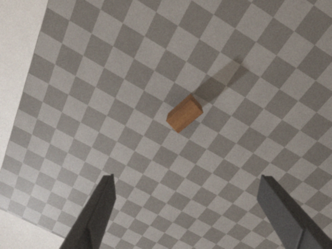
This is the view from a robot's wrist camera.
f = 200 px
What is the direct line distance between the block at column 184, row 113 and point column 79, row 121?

165 millimetres.

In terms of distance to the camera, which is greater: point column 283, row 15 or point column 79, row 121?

Point column 79, row 121.

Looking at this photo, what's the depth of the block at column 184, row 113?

251 millimetres.

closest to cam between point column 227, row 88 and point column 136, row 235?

Point column 227, row 88.

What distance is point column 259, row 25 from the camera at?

240 millimetres.

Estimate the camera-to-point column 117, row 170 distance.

331 millimetres.

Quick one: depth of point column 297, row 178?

309 millimetres.

